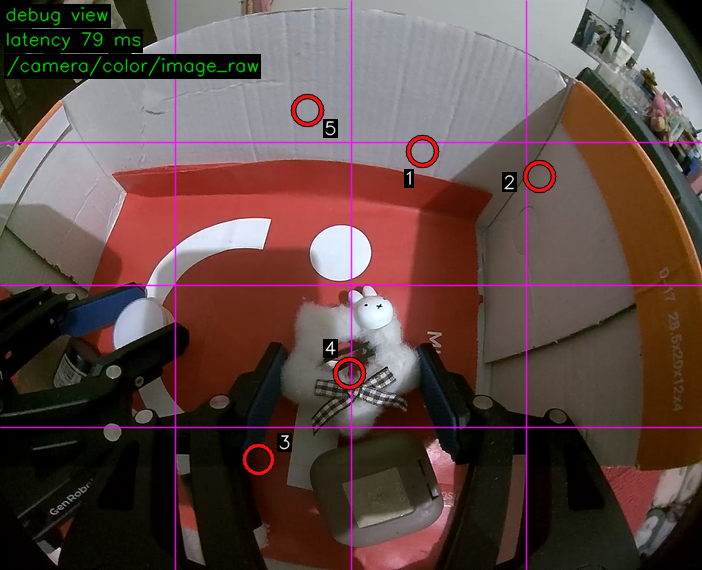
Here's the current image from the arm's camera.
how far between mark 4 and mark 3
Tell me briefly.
The Euclidean distance from mark 4 to mark 3 measures 60 millimetres.
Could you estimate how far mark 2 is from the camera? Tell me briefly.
Mark 2 is at a depth of 90 millimetres.
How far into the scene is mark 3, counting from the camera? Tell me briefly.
Along the camera's viewing axis, mark 3 is 98 millimetres out.
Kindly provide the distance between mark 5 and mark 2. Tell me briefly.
From mark 5 to mark 2 it is 104 millimetres.
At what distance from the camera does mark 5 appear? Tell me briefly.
Along the camera's viewing axis, mark 5 is 97 millimetres out.
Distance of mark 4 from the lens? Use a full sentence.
From the viewpoint of this photo, mark 4 is 104 millimetres away.
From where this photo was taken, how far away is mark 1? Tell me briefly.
The picture puts mark 1 at a depth of 106 millimetres.
